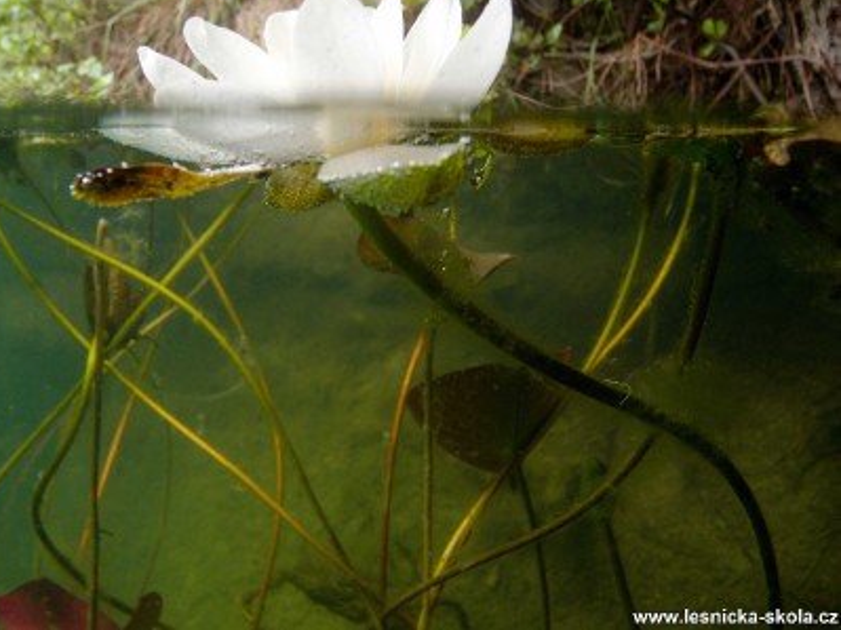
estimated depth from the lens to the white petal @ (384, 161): 13.5 inches.
